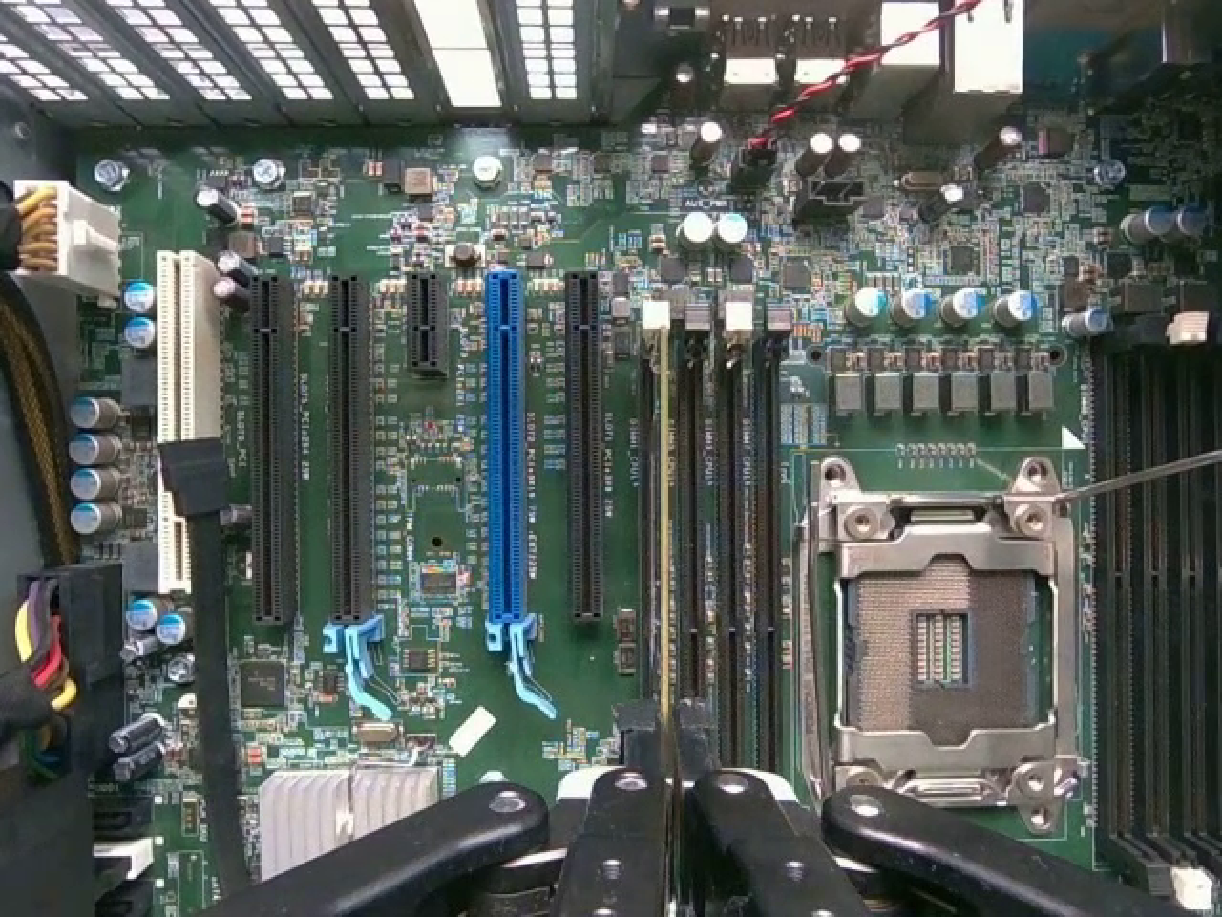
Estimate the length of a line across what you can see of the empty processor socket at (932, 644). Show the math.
True size ≈ 6.8 cm
Opposite edges: (831, 644), (1075, 644)
Size in the image = 1075 - 831 = 244 px
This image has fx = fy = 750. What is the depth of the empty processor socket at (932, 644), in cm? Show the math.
Distance from the camera = focal length × true size / size in the image = 750 × 6.8 / 244 = 20.9 cm
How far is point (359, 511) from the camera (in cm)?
20.0
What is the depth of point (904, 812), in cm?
9.7
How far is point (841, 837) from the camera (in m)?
0.10
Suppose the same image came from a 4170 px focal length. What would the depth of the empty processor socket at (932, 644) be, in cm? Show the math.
Distance from the camera = focal length × true size / size in the image = 4170 × 6.8 / 244 = 116.2 cm
